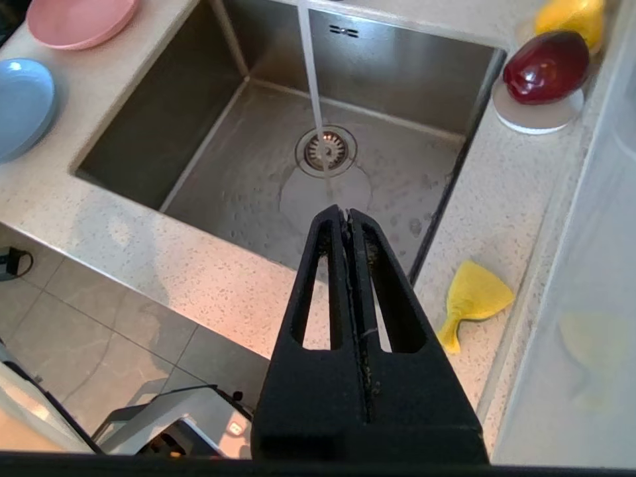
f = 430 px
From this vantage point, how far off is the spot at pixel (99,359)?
142.7 cm

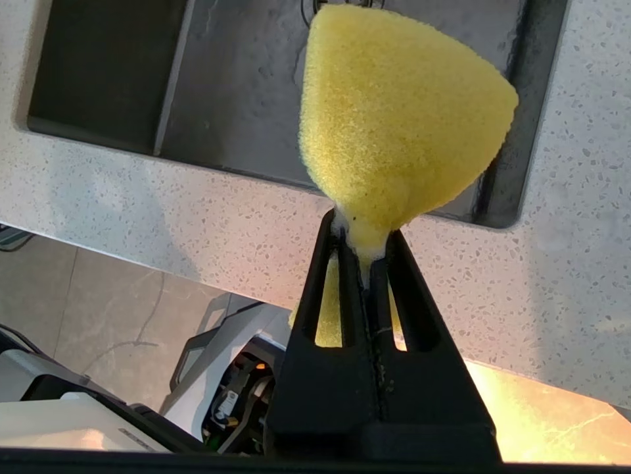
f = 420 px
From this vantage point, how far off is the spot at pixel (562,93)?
30.9 cm

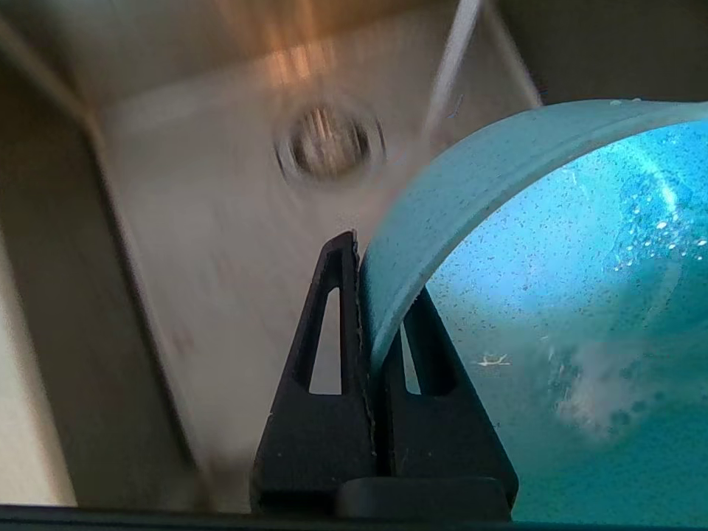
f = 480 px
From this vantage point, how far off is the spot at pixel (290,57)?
51.1 cm

